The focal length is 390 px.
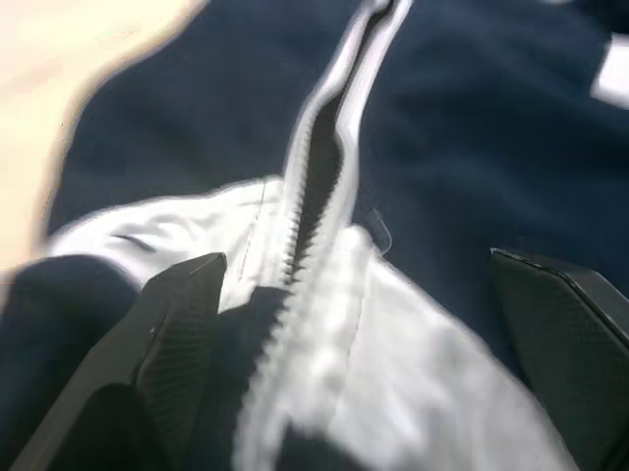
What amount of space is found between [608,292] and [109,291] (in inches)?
4.05

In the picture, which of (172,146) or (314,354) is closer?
(314,354)

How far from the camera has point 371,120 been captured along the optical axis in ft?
0.412

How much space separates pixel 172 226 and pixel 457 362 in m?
0.084

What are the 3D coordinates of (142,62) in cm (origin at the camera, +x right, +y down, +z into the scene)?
(-6.7, -6.8, 14.9)

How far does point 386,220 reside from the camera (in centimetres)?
10.8

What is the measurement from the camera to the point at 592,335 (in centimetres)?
6.5

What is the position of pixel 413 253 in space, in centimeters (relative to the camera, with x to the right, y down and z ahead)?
(2.6, 0.4, 10.2)

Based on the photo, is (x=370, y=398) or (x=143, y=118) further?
(x=143, y=118)

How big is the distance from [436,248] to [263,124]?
2.81 inches

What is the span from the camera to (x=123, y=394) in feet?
0.186

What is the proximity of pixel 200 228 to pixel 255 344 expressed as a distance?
0.140 feet

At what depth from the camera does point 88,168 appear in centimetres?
12.4

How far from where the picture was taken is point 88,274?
90 mm

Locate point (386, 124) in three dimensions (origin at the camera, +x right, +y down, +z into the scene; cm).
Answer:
(2.3, -3.6, 12.4)

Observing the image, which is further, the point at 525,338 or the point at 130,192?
the point at 130,192

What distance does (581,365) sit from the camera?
0.218ft

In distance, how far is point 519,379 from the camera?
0.273ft

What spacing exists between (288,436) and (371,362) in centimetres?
2.4

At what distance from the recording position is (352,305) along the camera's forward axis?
9.4 cm
